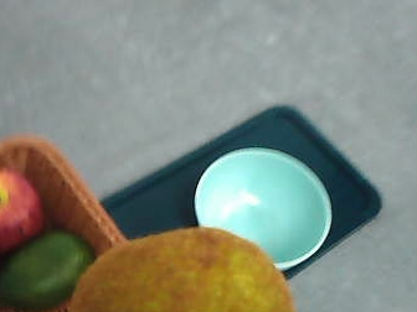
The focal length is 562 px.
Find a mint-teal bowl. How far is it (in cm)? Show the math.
Pixel: (262, 203)
Edge pixels: (206, 168), (327, 236)
Apparent span = sqrt((327 - 206)^2 + (236 - 168)^2) = 139 px
Real span ≈ 12.3 cm
Depth = focal length * real span / apparent span = 562 * 12.3 / 139 = 49.7 cm
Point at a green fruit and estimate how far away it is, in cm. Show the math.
Pixel: (42, 269)
Edge pixels: (18, 308), (67, 233)
Apparent span = sqrt((67 - 18)^2 + (308 - 233)^2) = 90 px
Real span ≈ 7.0 cm
Depth = focal length * real span / apparent span = 562 * 7.0 / 90 = 43.7 cm
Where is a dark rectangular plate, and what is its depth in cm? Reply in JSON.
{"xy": [341, 178], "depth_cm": 58.7}
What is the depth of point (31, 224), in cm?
45.7
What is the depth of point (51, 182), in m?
0.495
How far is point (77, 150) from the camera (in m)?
0.572
